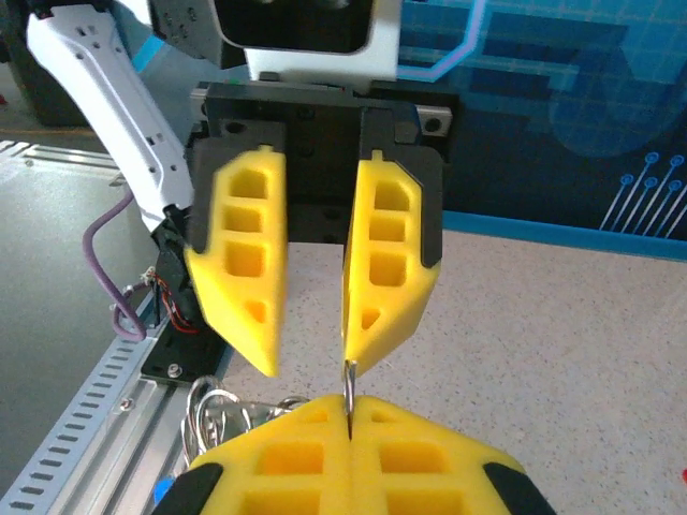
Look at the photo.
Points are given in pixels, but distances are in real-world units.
The spot at (644, 338) and the spot at (595, 454) sit about 20.1 centimeters from each other.
Comparing the spot at (37, 204) and the spot at (164, 143), the more distant object is the spot at (37, 204).
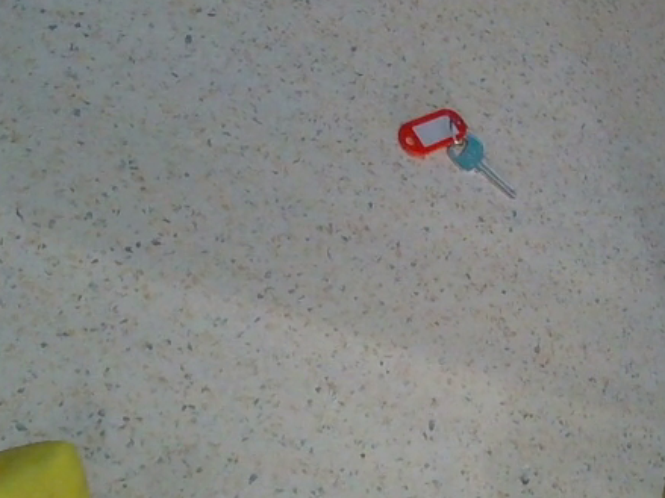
The spot at (38, 336) and the spot at (379, 448) sit about 16.0 centimeters from each other.
Comparing the spot at (38, 336) and the spot at (399, 415), the more distant object is the spot at (399, 415).
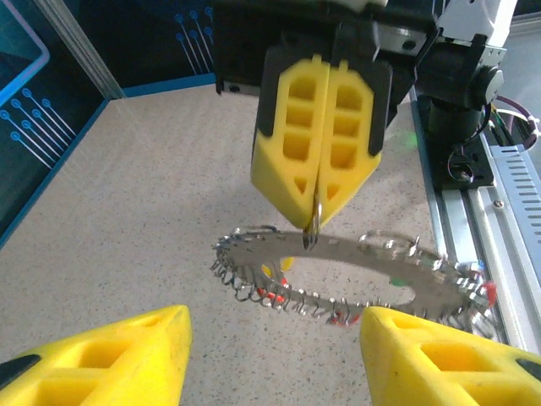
The spot at (44, 27) and the spot at (167, 266) sit about 64.9 centimeters from each other.
Comparing the spot at (44, 27) and the spot at (167, 266), the more distant object is the spot at (44, 27).
